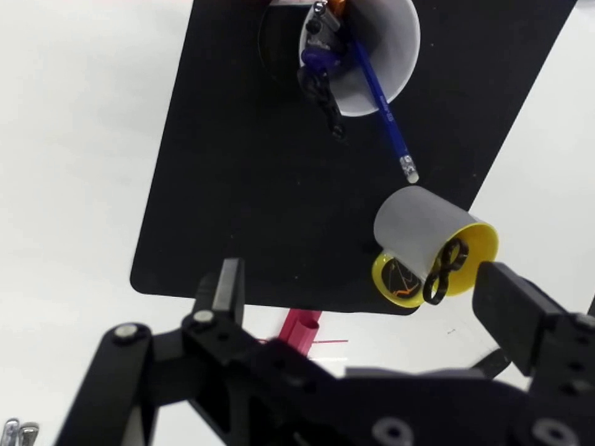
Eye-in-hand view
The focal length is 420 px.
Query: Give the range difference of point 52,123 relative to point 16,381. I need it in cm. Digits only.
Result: -8.2
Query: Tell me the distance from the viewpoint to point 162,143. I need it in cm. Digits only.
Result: 35.8
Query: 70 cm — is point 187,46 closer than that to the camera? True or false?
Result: true
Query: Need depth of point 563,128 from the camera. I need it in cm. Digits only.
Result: 52.8
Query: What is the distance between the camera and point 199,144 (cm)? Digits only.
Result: 37.1
